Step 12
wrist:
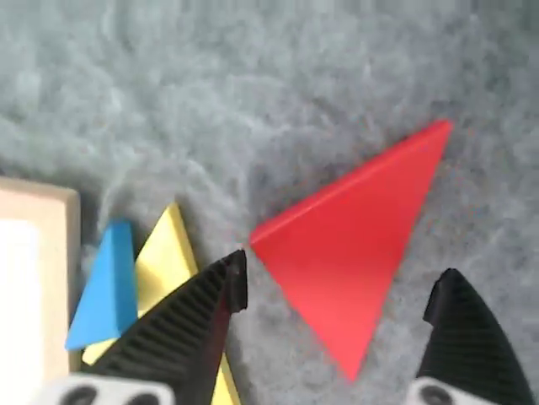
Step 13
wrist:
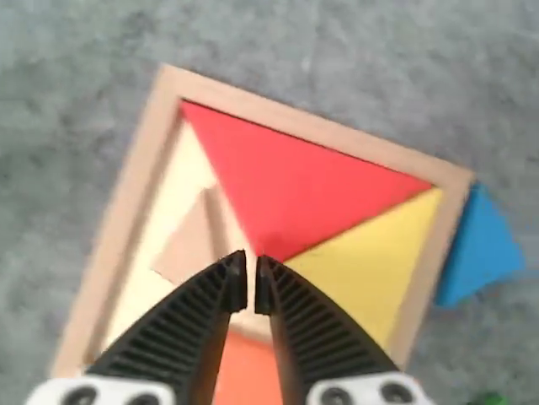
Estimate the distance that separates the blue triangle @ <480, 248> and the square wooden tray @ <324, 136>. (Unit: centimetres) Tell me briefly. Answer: Roughly 7.0 centimeters.
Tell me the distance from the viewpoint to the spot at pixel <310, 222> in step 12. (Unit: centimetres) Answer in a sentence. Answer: It's roughly 11.6 centimeters from the lens.
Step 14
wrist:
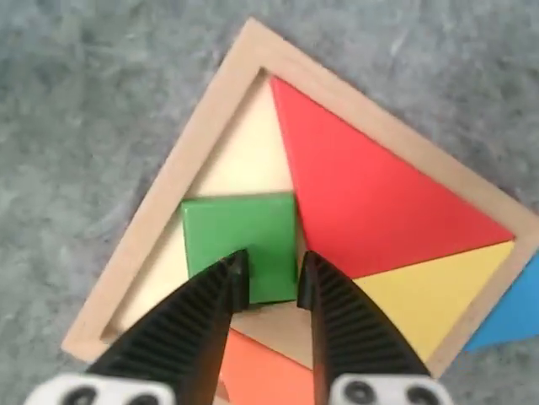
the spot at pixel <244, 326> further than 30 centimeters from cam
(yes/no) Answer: no
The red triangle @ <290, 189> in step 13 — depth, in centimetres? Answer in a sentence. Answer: I'd say 13.9 centimeters.
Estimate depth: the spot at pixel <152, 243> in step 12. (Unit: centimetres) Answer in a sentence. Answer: It's 12.1 centimeters away.
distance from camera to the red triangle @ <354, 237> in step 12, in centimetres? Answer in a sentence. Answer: It's 11.8 centimeters away.
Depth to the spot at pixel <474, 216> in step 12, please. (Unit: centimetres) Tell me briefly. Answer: About 12.5 centimeters from the camera.
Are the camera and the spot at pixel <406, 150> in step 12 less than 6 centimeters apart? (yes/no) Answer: no
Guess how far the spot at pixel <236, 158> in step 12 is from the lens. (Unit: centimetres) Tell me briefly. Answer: Somewhere near 12.0 centimeters.
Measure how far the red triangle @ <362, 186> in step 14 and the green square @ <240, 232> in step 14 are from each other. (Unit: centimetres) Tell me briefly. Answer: Close to 4.2 centimeters.
